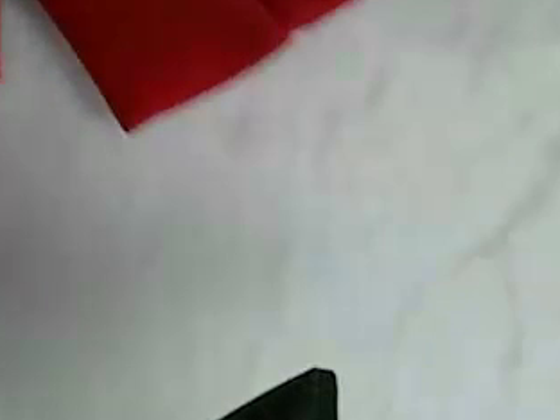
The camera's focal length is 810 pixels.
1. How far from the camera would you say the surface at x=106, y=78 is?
Around 19.4 cm.
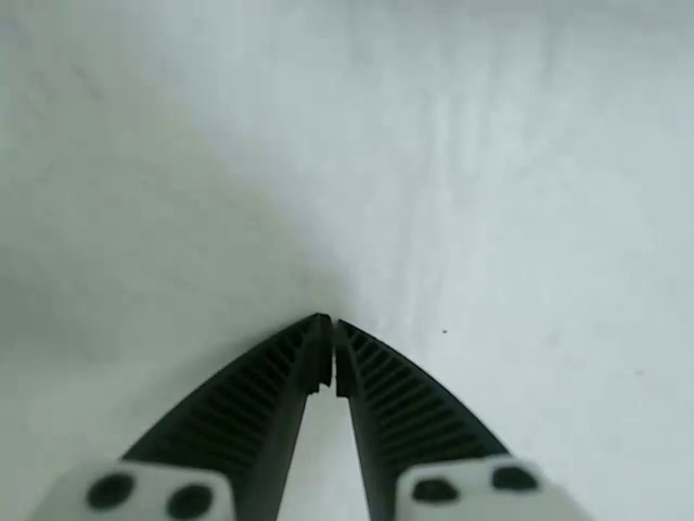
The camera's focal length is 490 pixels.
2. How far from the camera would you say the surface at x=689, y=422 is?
Around 15.8 cm.
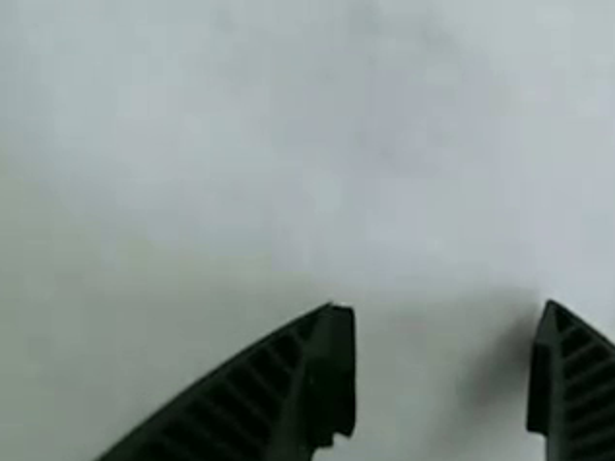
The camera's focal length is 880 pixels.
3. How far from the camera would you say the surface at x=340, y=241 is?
Around 14.5 cm.
